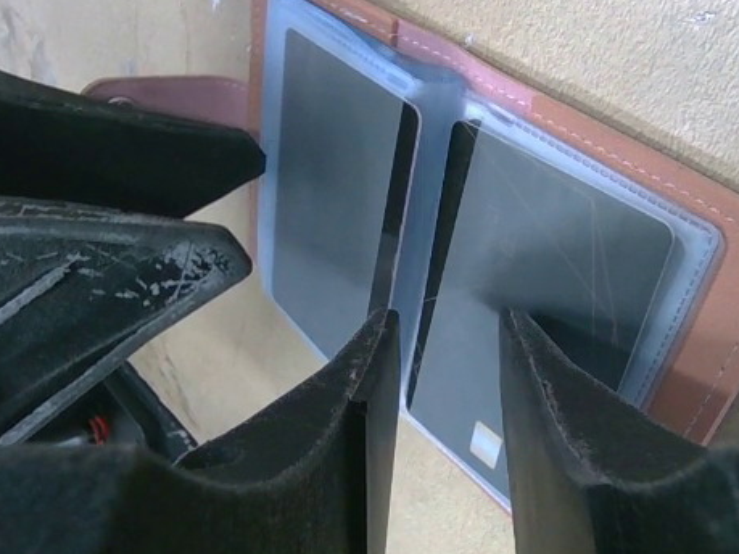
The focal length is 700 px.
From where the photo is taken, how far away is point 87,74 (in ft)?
1.08

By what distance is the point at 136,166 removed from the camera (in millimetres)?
202

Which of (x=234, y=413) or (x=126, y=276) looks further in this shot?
(x=234, y=413)

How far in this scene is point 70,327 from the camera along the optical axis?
0.529 feet

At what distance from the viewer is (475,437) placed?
0.18 m

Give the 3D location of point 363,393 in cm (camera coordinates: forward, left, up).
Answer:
(9.7, 0.1, -1.6)

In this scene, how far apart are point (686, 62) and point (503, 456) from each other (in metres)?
0.10

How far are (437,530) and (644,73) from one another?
0.16 metres

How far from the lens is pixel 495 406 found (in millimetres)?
168

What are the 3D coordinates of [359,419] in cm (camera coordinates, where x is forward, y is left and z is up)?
(8.9, 0.1, -1.8)

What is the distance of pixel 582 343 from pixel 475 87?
0.193 ft

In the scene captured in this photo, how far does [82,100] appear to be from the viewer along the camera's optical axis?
0.20 meters

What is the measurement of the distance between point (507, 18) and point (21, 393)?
13.5 cm

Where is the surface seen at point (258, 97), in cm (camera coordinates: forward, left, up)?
(21.5, 3.3, 5.4)

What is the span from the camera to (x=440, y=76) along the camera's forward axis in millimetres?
149

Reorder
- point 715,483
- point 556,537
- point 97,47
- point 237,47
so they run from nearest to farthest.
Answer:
point 715,483, point 556,537, point 237,47, point 97,47

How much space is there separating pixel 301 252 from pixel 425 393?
0.06 m

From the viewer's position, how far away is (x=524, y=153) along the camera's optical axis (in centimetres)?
13.7

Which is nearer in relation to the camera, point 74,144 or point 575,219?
point 575,219

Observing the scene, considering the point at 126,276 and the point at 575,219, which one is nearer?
the point at 575,219

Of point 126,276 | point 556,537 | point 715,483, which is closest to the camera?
point 715,483

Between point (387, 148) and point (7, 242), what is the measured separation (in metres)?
0.08

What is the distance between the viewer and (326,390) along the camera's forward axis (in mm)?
99
